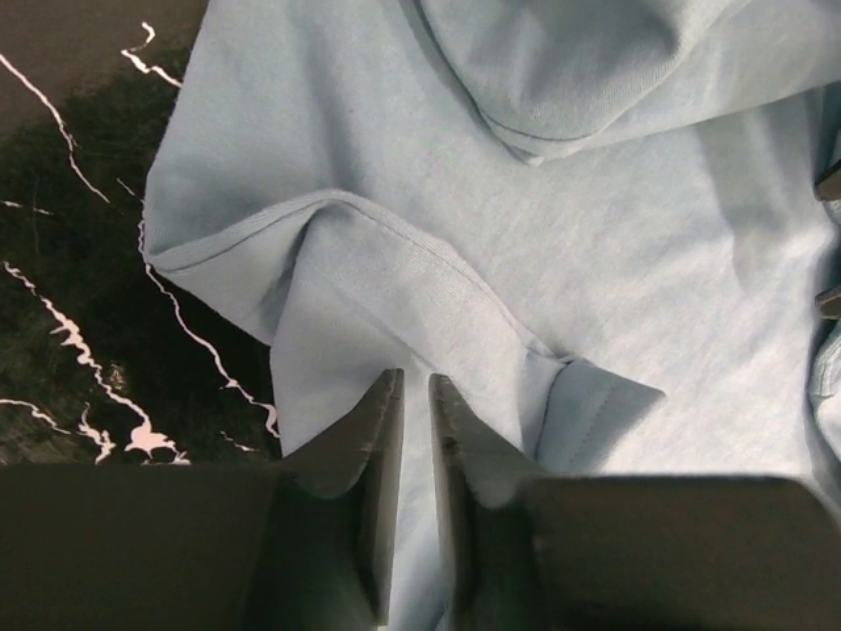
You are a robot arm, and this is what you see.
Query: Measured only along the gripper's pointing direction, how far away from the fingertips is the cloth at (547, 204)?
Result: Looking down the gripper's axis, the fingertips are behind the cloth at (547, 204) by 3.0in.
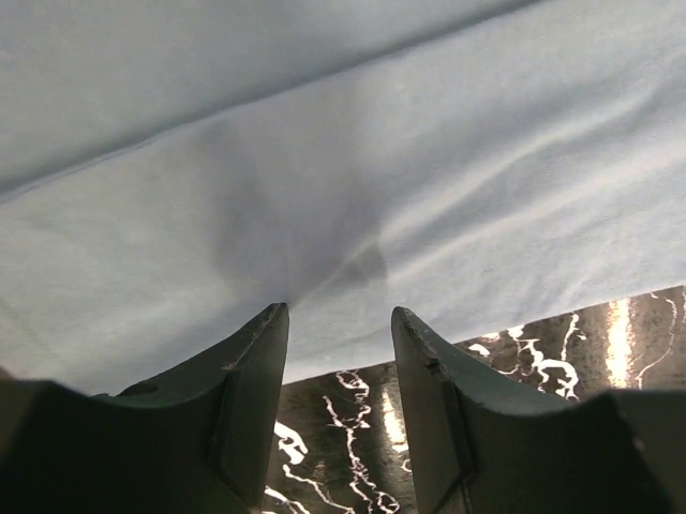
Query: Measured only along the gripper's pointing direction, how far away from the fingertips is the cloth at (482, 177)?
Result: Looking down the gripper's axis, the fingertips are behind the cloth at (482, 177) by 1.4in.
